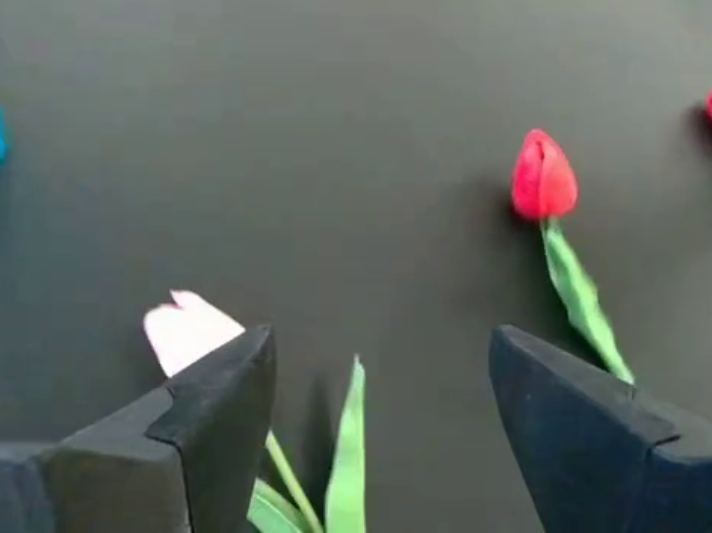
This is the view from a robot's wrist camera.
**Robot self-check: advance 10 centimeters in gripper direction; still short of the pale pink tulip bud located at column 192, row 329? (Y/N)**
N

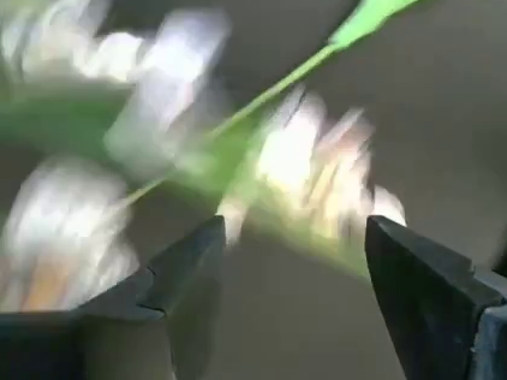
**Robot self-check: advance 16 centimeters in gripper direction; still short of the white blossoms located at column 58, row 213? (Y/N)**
N

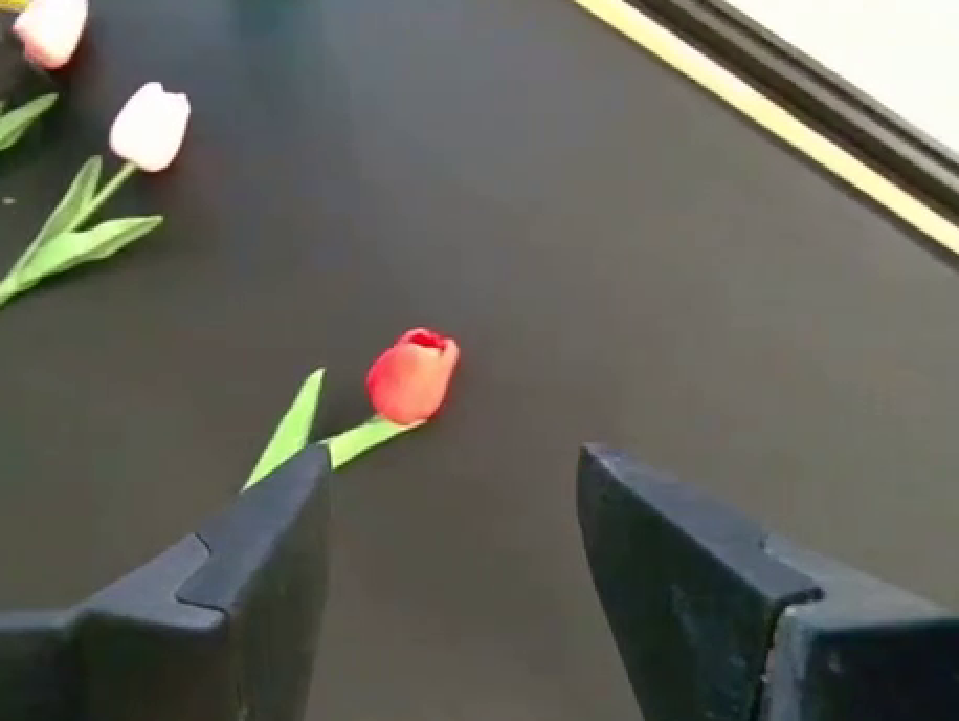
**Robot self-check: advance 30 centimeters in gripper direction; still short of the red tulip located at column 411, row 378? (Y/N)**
N

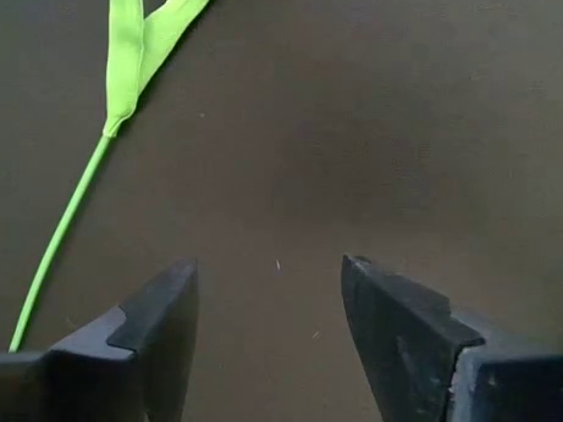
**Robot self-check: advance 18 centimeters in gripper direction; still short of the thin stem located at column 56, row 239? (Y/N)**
N

